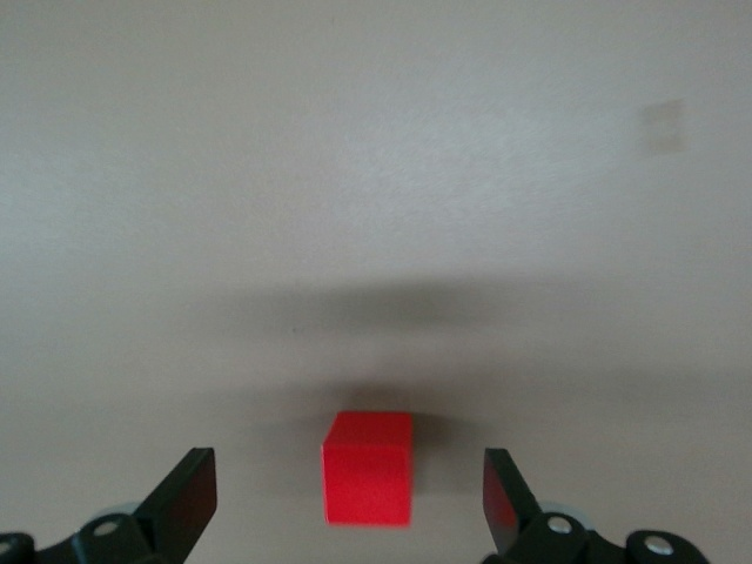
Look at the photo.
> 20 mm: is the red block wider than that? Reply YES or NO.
YES
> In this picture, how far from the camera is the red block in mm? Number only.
244
